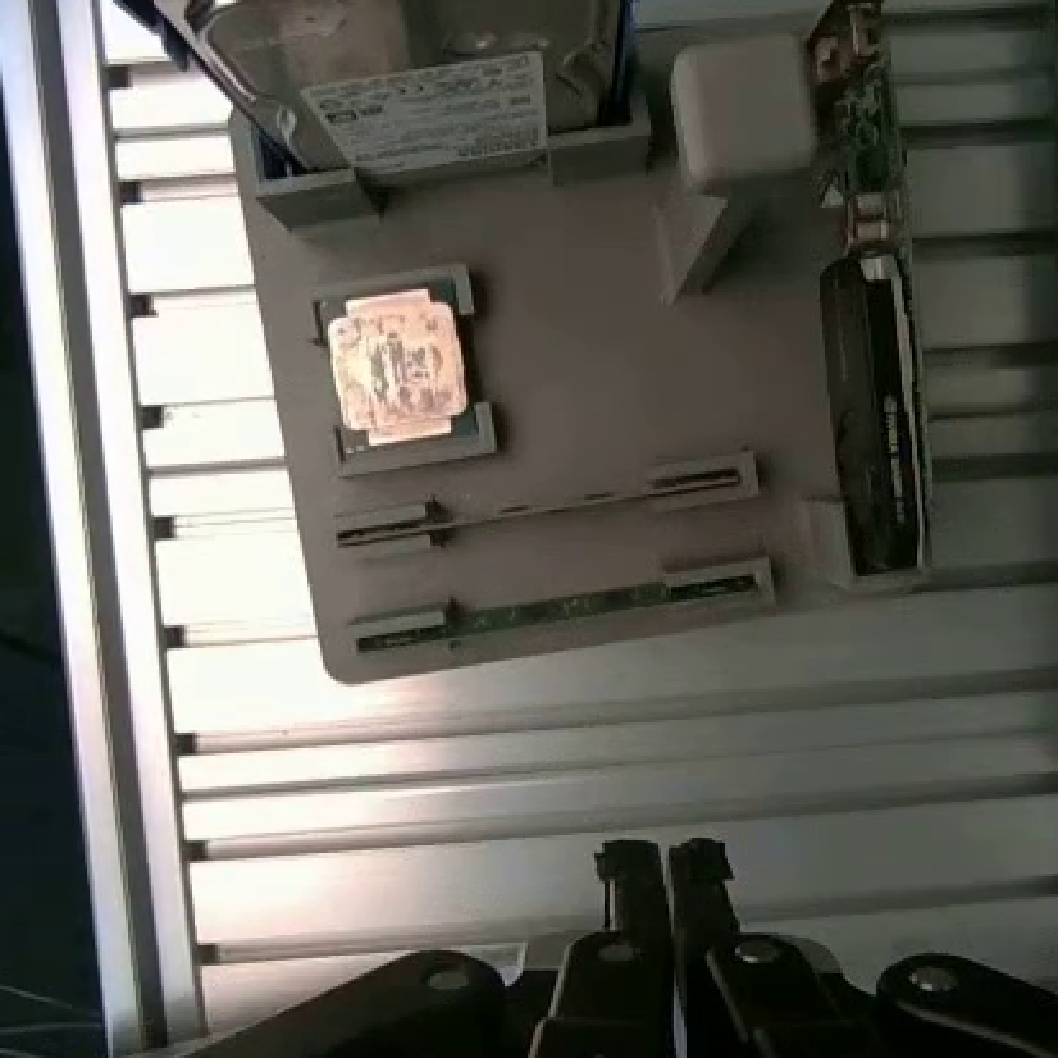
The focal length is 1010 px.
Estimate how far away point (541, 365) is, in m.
0.353
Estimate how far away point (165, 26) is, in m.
0.219
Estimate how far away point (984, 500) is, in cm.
36.8
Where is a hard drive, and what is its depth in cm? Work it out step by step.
Position in the image: (395, 60)
Edges: (191, 56), (622, 49)
Size in pixels = √((622 − 191)² + (56 − 49)²) = 431 px
Physical size ≈ 10.9 cm
Depth = focal length × physical size / size in pixels = 1010 × 10.9 / 431 = 25.5 cm
